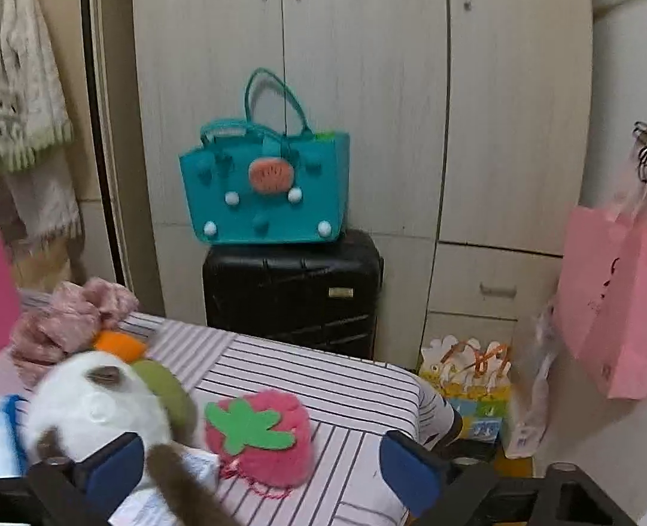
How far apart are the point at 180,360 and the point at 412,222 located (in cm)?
79.6

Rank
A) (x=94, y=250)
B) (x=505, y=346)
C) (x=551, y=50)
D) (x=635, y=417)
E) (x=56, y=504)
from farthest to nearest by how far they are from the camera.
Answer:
(x=94, y=250)
(x=505, y=346)
(x=551, y=50)
(x=635, y=417)
(x=56, y=504)

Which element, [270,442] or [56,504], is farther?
[270,442]

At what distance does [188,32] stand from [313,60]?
293 mm

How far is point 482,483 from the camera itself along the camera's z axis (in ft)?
0.259

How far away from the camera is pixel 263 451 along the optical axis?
20.9 cm

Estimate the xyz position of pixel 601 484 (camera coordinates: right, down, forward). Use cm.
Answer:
(54.7, 37.9, 64.7)

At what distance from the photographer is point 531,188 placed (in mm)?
974

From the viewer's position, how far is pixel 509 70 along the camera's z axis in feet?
2.871

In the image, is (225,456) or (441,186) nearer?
(225,456)

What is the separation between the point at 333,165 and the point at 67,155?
839 millimetres

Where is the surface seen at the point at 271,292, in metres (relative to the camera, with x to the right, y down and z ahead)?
(-0.102, 0.057, 0.870)

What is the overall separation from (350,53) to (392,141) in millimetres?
219

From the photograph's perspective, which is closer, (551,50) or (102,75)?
(551,50)

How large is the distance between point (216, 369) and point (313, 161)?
574mm

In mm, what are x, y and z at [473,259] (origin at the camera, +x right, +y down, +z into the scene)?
(369, -17, 1059)

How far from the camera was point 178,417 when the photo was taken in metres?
0.242

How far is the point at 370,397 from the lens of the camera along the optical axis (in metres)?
0.306

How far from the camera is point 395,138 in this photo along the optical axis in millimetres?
966

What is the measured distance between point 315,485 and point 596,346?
65.0cm

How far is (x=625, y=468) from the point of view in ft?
1.884

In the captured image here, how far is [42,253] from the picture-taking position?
1054mm

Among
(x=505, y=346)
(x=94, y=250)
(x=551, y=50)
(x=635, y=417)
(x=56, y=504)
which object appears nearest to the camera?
(x=56, y=504)
